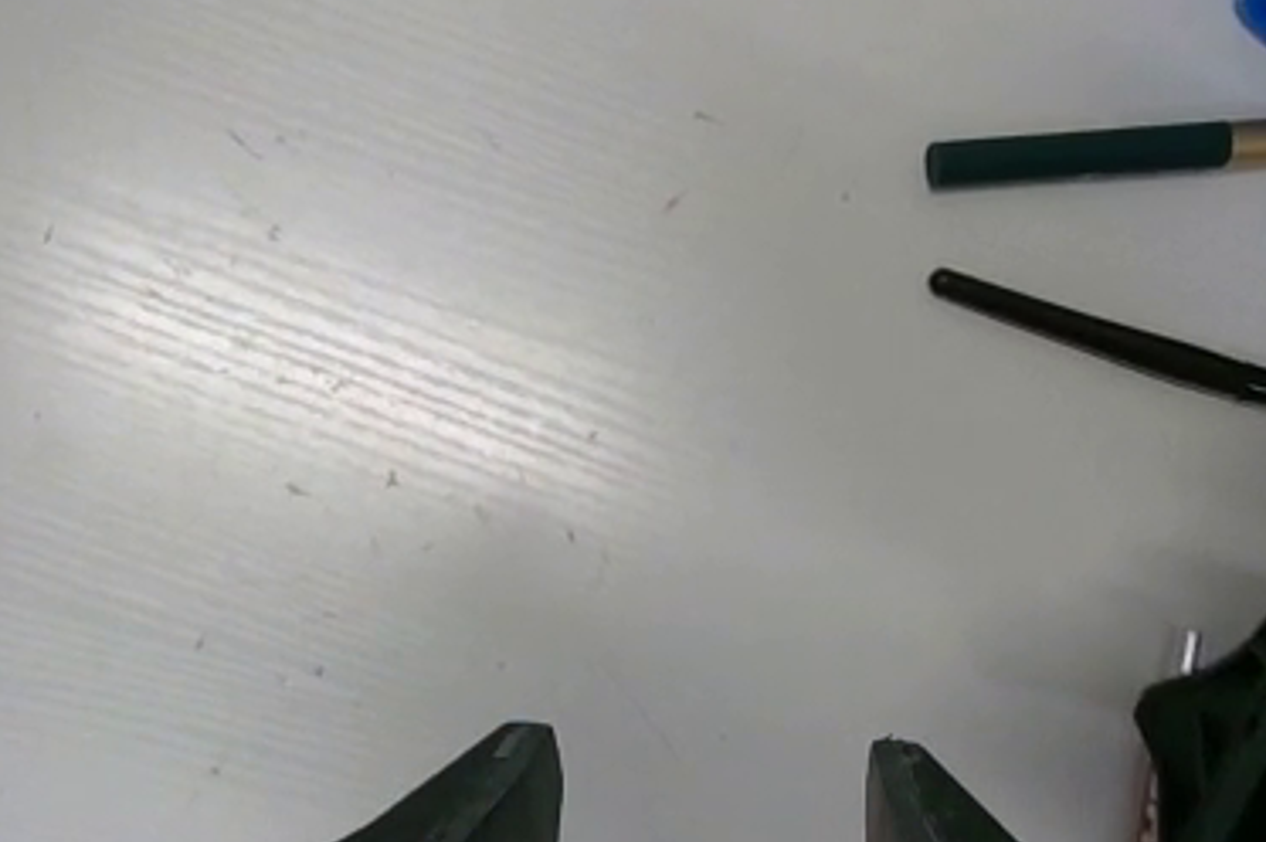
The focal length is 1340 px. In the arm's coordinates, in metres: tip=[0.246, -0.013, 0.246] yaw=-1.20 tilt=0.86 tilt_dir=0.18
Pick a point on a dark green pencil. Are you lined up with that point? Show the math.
Dark green pencil: pixel (1131, 147)
Where the gripper would land, going straight down: (565, 635)
Error right in the image: about 0.164 m
Error up in the image: about 0.143 m
Image right, in the arm's axes = (cos(yaw), sin(yaw)) = (cos(-1.20), sin(-1.20)) = (0.362, -0.932)
Image up, in the arm's axes = (-sin(yaw), cos(yaw)) = (0.932, 0.362)
Move = error right * image right + error up * image up = 0.164 * (0.362, -0.932) + 0.143 * (0.932, 0.362) = (0.193, -0.101) m
New position = tip + move = (0.246, -0.013) + (0.193, -0.101) = (0.439, -0.114) m
Distance to move = sqrt(0.193^2 + (-0.101)^2) = 0.218 m
Lined up (within 0.02 m)? 0.218 >= 0.02, so no
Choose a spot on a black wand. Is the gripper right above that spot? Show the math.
Black wand: pixel (1199, 368)
Where the gripper would land, going straight down: (565, 635)
Error right in the image: about 0.190 m
Error up in the image: about 0.081 m
Image right, in the arm's axes = (cos(yaw), sin(yaw)) = (cos(-1.20), sin(-1.20)) = (0.362, -0.932)
Image up, in the arm's axes = (-sin(yaw), cos(yaw)) = (0.932, 0.362)
Move = error right * image right + error up * image up = 0.190 * (0.362, -0.932) + 0.081 * (0.932, 0.362) = (0.144, -0.148) m
New position = tip + move = (0.246, -0.013) + (0.144, -0.148) = (0.390, -0.161) m
Distance to move = sqrt(0.144^2 + (-0.148)^2) = 0.206 m
Lined up (within 0.02 m)? 0.206 >= 0.02, so no
